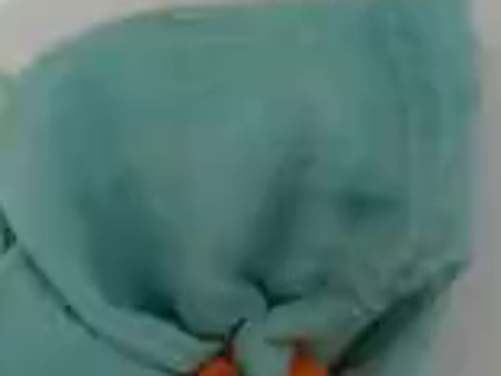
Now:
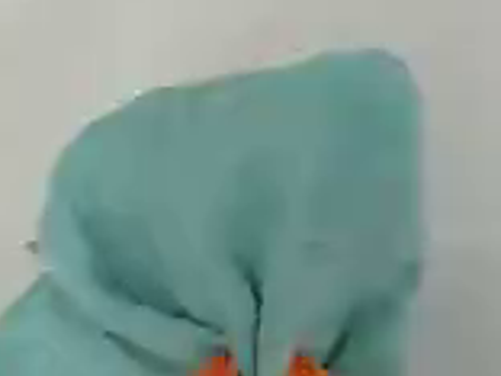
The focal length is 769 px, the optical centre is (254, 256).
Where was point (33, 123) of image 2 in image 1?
out of view
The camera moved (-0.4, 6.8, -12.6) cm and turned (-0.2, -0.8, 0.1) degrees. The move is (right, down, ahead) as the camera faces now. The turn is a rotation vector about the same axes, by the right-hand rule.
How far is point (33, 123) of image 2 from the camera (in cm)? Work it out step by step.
Same point in image 1: out of view, so can't triangulate
Depth ≈ 34.5 cm
